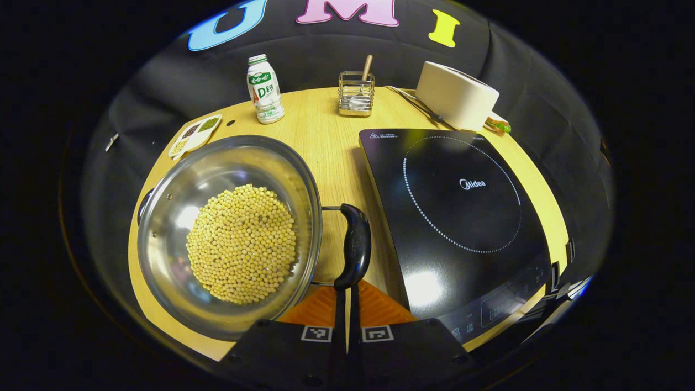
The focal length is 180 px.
Has the surface at (438, 248) got more than 20 centimetres of space between it and the camera? Answer yes or no.
no
How far off is the surface at (294, 91) from whoever took this picture? Reply in plain English.
About 51.3 centimetres from the camera.
which is deeper the surface at (370, 206) or the surface at (312, 116)
Reply in plain English.
The surface at (312, 116) is more distant.
distance camera the surface at (266, 286)
Reply in plain English.
15.9 centimetres, roughly.
Please tell me the depth of the surface at (435, 145) as seen from the camera. Reply in plain English.
It's about 22.9 centimetres away.
Distance of the surface at (414, 138) from the lens? Reply in plain English.
Approximately 23.5 centimetres.
Between the surface at (370, 206) and the surface at (438, 248), how far is it? Reply in plain English.
Roughly 10.9 centimetres in a straight line.
